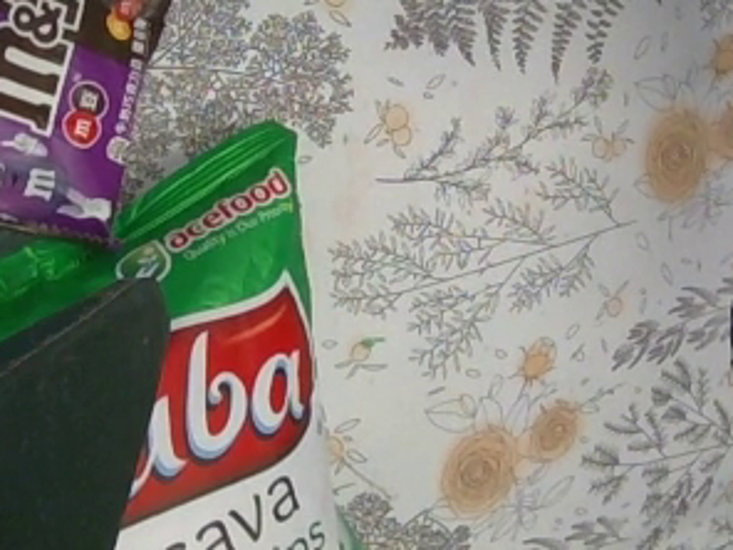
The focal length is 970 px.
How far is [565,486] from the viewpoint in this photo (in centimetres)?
46.4

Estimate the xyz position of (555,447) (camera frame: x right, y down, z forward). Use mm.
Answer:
(89, 80, 454)

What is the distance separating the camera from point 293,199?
31.3 cm

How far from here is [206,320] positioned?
0.940ft

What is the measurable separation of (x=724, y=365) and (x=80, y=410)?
1.430 feet

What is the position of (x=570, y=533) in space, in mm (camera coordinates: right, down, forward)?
(99, 124, 472)

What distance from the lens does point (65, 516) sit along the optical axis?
0.119 metres

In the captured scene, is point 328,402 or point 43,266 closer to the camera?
point 43,266

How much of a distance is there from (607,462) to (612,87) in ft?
0.596

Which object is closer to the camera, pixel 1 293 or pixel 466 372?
pixel 1 293

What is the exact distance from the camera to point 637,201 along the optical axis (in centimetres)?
44.2

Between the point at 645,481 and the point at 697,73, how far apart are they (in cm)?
20.5

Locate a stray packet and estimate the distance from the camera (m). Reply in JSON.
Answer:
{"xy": [63, 18], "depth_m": 0.292}

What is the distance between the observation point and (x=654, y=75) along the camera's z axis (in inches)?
16.90

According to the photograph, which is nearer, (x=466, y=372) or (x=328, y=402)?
(x=328, y=402)

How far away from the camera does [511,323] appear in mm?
425

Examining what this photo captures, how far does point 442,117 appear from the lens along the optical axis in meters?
0.384

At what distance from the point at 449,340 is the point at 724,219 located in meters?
0.165
